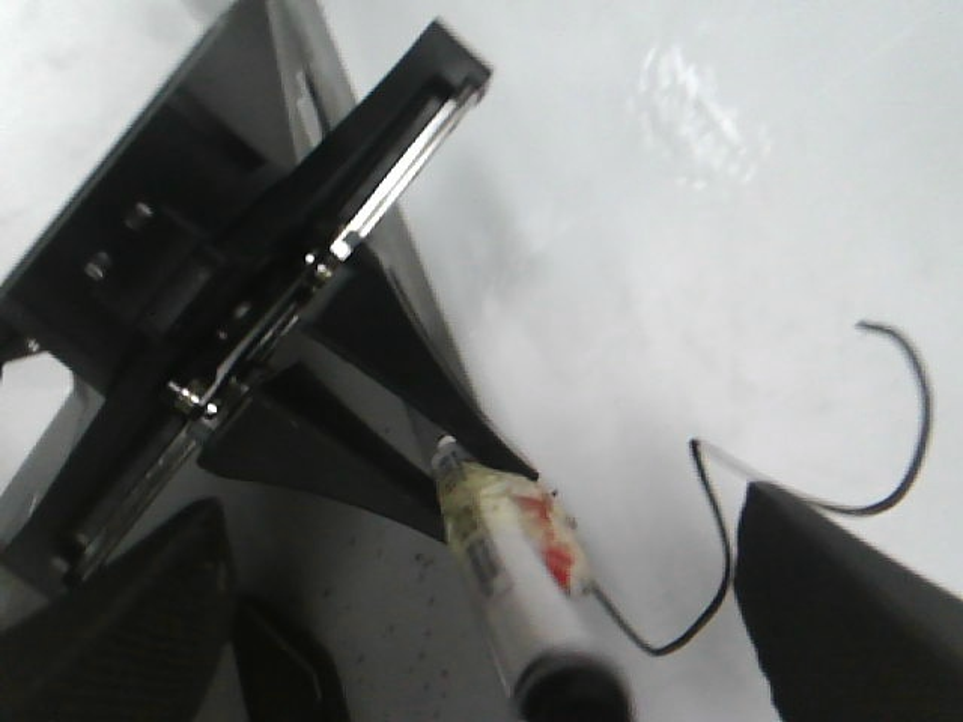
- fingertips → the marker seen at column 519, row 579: 0.8 centimetres
